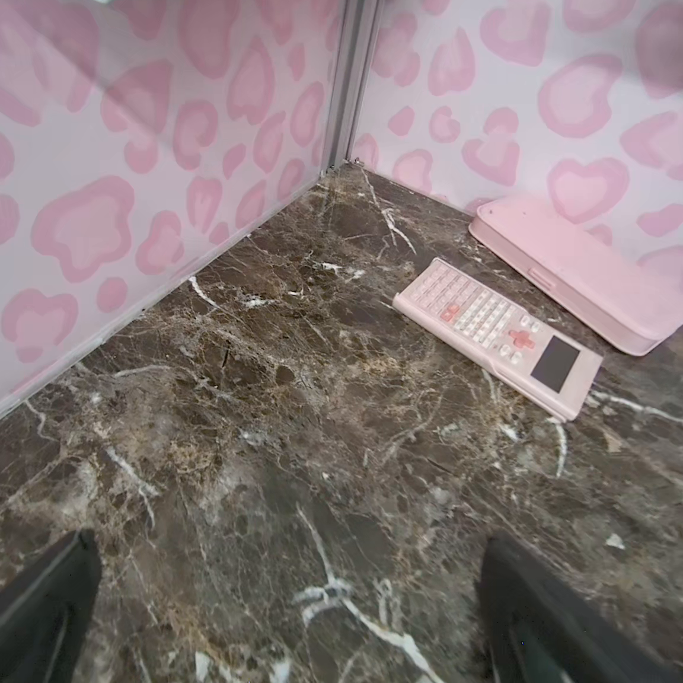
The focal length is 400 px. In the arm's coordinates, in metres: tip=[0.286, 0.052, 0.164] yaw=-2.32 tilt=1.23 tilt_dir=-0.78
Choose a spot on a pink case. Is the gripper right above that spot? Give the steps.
Pink case: at (628, 306)
Going straight down, the gripper lands at: (256, 648)
Error right in the image ≈ 0.325 m
Error up in the image ≈ 0.232 m
Image right, in the arm's axes = (cos(yaw), sin(yaw)) = (cos(-2.32), sin(-2.32)) = (-0.681, -0.732)
Image up, in the arm's axes = (-sin(yaw), cos(yaw)) = (0.732, -0.681)
Move = error right × image right + error up × image up = 0.325 × (-0.681, -0.732) + 0.232 × (0.732, -0.681) = (-0.052, -0.396) m
Goal = tip + move = (0.286, 0.052) + (-0.052, -0.396) = (0.234, -0.344) m
Distance to move = √((-0.052)² + (-0.396)²) = 0.399 m
Lined up (within 0.02 m)? 0.399 ≥ 0.02, so no
